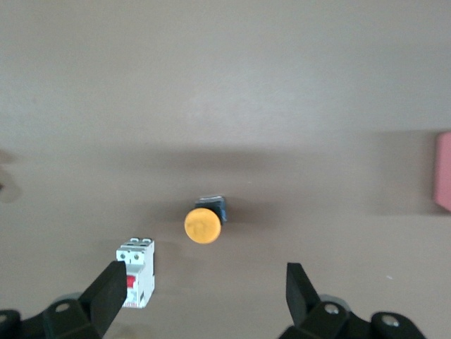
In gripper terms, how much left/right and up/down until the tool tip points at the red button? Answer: Move the gripper 9.9 centimeters left and 8.6 centimeters down.
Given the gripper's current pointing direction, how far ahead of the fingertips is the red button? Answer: Approximately 14.5 centimeters.
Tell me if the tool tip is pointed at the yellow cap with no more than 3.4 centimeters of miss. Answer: yes
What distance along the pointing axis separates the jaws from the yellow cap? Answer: Close to 12.6 centimeters.
